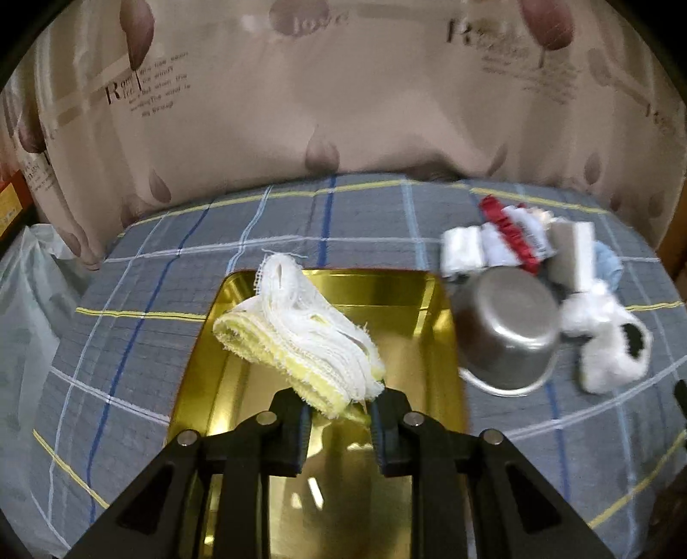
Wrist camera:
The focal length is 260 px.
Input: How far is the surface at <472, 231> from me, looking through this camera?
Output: It's about 0.248 m away.
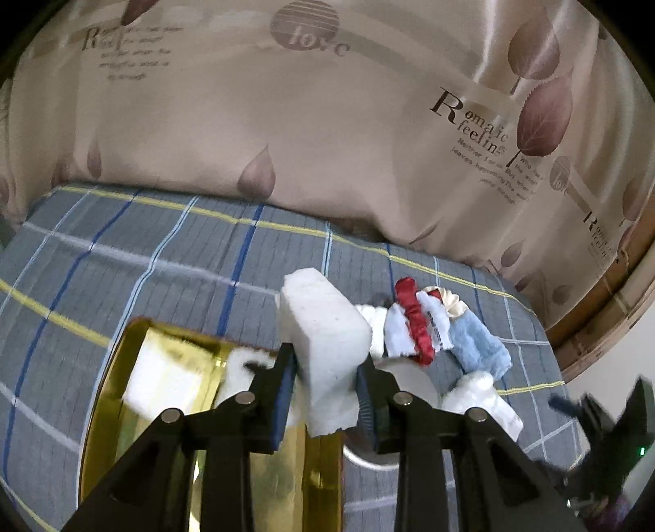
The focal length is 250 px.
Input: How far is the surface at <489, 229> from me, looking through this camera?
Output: It's about 0.371 m away.
